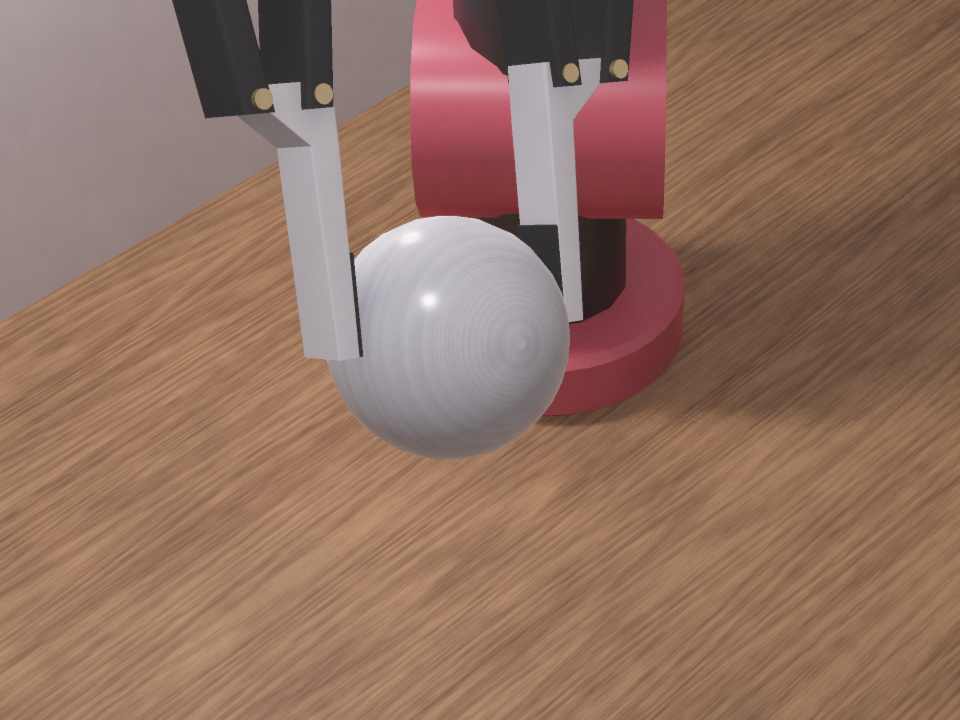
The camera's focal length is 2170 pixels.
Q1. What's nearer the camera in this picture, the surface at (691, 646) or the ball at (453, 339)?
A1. the ball at (453, 339)

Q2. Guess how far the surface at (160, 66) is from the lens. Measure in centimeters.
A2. 110.7 cm

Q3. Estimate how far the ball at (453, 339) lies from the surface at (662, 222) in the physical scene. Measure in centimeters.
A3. 68.4 cm

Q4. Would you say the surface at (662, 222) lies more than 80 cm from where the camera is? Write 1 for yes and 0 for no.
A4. 1

